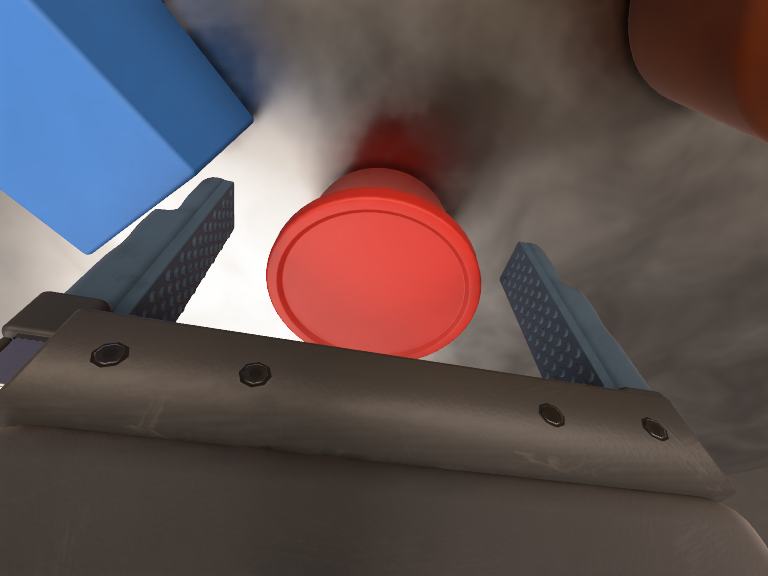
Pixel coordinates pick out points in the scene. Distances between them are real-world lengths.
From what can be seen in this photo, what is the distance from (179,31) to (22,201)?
0.086m

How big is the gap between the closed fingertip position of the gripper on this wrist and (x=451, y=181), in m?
0.061

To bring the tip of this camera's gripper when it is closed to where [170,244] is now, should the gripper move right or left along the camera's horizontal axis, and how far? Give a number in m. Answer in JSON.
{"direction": "left", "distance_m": 0.054}

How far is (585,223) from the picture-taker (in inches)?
7.90

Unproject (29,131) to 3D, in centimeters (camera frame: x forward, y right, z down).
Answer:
(11.8, -11.1, -4.9)

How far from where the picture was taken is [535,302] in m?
0.133

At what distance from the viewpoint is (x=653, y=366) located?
0.879ft

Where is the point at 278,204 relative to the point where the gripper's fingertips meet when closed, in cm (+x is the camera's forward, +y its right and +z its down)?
(5.1, -5.4, -2.3)

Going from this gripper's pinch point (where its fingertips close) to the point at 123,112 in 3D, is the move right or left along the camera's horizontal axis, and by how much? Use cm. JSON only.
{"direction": "left", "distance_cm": 7.6}

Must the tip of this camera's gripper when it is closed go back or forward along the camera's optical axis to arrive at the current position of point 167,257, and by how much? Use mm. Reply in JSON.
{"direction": "back", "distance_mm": 56}

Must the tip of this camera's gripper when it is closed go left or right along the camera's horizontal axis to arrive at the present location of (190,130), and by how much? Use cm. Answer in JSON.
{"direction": "left", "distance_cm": 6.5}

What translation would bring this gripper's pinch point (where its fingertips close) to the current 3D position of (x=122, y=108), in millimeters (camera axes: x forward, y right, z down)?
(-38, -76, -32)

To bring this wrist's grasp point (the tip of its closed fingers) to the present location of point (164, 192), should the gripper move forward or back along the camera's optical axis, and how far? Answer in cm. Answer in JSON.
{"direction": "back", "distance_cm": 2.2}

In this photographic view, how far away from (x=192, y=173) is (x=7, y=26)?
2.15 inches

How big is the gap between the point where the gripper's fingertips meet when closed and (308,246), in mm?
29

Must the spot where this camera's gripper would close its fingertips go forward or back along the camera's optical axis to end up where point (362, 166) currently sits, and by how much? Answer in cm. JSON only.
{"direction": "forward", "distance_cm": 3.6}

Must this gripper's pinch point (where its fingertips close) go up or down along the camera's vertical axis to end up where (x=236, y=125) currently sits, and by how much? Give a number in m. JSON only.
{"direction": "up", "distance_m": 0.047}

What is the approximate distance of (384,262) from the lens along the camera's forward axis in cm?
15.8

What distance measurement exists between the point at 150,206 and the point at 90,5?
2.37 inches

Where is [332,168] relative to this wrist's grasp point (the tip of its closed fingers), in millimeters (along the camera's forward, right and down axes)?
(37, -24, -38)
